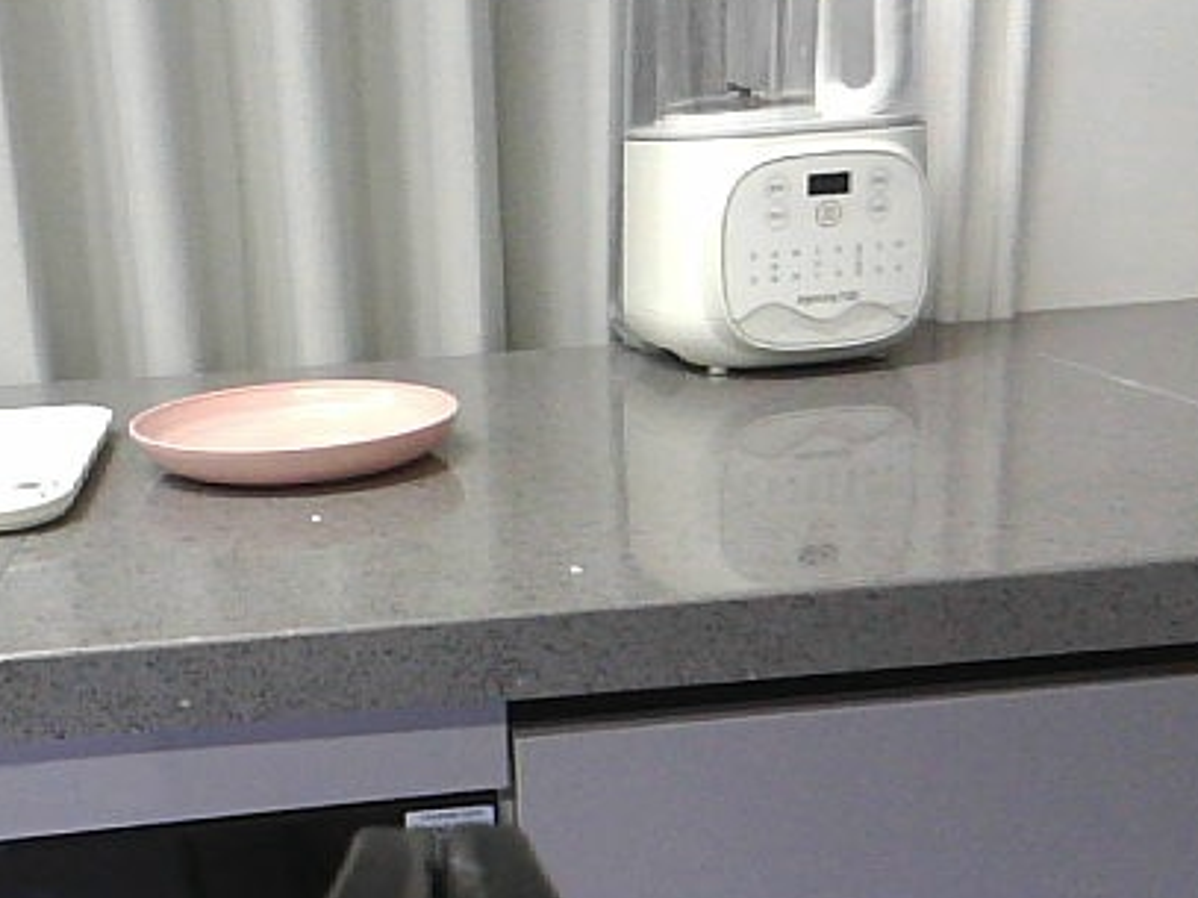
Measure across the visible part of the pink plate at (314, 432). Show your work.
True span ~ 18.7 cm
Edges: (130, 432), (445, 432)
Apparent span = 445 - 130 = 315 px
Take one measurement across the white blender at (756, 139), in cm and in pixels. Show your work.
True span ~ 21.2 cm
Edges: (622, 139), (922, 139)
Apparent span = 922 - 622 = 300 px
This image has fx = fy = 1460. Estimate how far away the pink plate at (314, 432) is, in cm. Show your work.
Depth = focal length * true span / apparent span = 1460 * 18.7 / 315 = 86.7 cm
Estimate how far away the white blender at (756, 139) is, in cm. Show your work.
Depth = focal length * true span / apparent span = 1460 * 21.2 / 300 = 103.2 cm
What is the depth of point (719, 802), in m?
0.659
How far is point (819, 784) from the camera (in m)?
0.661
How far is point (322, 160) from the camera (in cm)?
117.1
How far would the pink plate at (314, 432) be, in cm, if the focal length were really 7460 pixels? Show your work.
Depth = focal length * true span / apparent span = 7460 * 18.7 / 315 = 442.9 cm
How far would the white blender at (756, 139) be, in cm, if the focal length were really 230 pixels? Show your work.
Depth = focal length * true span / apparent span = 230 * 21.2 / 300 = 16.3 cm
